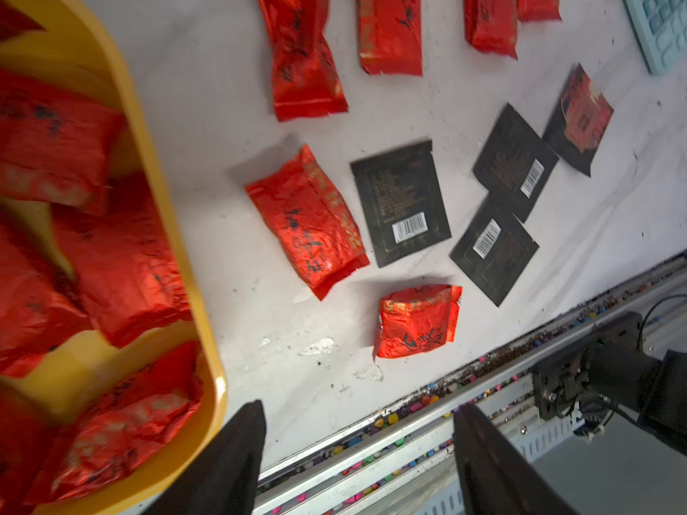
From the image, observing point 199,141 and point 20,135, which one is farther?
point 199,141

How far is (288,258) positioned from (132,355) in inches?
4.80

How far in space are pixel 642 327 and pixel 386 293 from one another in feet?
1.311

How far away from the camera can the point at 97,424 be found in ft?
0.590

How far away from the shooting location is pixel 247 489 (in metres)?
0.086

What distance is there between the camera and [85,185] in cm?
16.4

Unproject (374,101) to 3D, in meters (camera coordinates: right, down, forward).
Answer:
(0.027, -0.122, 0.245)

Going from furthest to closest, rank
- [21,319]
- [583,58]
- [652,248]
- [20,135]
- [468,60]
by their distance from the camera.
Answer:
[652,248] → [583,58] → [468,60] → [21,319] → [20,135]

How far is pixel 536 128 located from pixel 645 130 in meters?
0.196

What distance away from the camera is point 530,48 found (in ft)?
0.937

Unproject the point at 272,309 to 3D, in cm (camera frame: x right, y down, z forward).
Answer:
(-5.6, 3.9, 24.2)

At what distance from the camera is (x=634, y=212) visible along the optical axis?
1.213 feet

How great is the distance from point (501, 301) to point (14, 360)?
38.6cm

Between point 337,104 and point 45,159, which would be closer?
point 45,159

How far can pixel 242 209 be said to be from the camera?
0.225 m

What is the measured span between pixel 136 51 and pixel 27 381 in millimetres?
206

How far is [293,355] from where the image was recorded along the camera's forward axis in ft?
0.826

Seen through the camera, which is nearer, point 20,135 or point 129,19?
point 20,135

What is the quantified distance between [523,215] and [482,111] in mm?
113

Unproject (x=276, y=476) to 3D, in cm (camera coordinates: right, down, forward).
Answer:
(-5.8, 18.0, 26.8)

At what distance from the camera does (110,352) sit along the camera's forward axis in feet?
0.691

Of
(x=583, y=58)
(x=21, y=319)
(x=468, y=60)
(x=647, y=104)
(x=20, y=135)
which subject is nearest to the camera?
(x=20, y=135)

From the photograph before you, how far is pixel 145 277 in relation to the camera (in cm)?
19.0
